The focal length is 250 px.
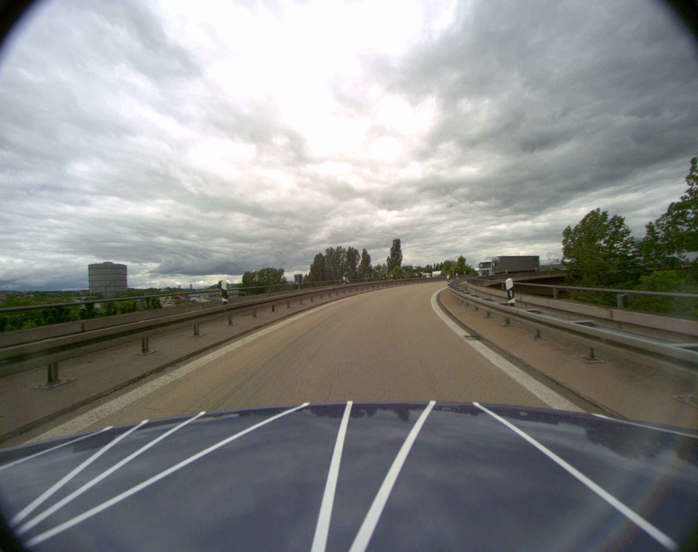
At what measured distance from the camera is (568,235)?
158 feet

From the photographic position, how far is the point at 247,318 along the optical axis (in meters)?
9.21

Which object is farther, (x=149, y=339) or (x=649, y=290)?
(x=649, y=290)

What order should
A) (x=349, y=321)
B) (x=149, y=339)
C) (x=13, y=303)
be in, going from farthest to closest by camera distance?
(x=13, y=303)
(x=349, y=321)
(x=149, y=339)

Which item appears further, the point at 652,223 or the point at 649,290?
the point at 652,223

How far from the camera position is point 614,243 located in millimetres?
44771

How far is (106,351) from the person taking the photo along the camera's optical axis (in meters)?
3.75

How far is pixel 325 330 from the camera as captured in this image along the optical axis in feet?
24.6

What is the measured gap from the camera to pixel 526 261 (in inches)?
1880

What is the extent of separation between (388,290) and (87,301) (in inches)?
1733

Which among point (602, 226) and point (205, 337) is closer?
point (205, 337)

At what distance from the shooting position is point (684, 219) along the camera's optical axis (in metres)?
36.7

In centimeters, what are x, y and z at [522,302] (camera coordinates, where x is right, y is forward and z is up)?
(517, 738, -72)

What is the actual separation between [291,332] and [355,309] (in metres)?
4.80

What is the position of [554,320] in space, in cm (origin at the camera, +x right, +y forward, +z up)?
(506, 606, -104)

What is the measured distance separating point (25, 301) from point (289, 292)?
43023 mm

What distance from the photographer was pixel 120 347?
391cm

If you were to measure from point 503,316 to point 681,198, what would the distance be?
59.0 meters

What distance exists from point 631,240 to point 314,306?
198 feet

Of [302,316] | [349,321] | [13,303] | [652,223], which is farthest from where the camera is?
[652,223]

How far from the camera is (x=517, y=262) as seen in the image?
46.2m

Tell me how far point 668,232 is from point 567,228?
1297cm

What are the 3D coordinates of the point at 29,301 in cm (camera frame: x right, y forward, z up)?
(-4184, 3195, -294)
